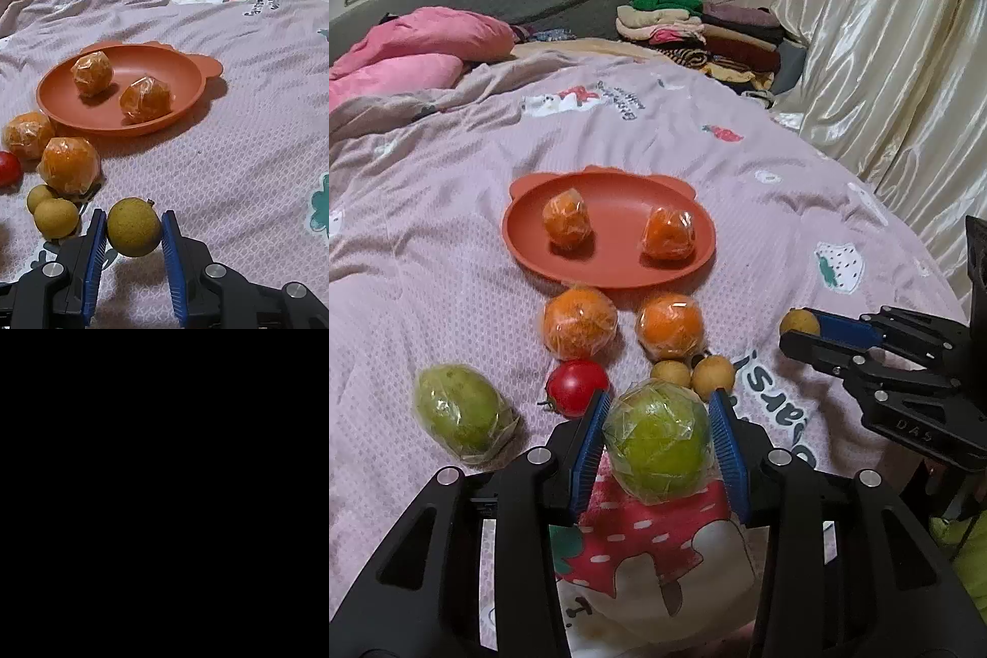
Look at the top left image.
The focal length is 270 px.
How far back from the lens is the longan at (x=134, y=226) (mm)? 108 mm
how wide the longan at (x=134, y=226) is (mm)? 23 mm
